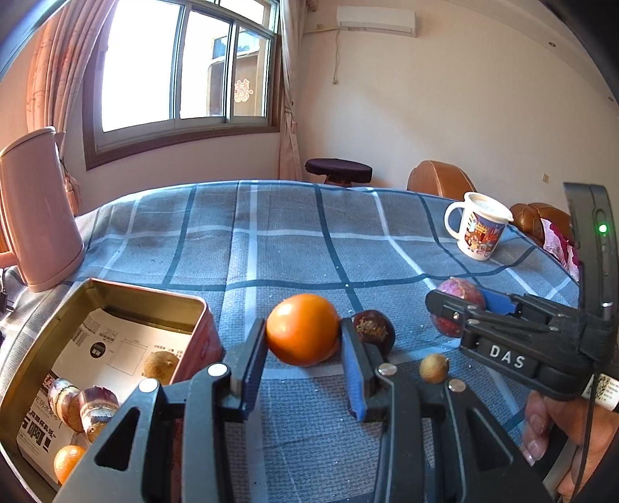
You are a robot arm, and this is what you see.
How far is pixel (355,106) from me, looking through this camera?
193.6 centimetres
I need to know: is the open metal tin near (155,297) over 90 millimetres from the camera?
yes
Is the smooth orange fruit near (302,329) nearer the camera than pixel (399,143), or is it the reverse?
the smooth orange fruit near (302,329)
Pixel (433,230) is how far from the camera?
37.8 centimetres
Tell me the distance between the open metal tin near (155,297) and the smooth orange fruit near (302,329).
13.2 centimetres
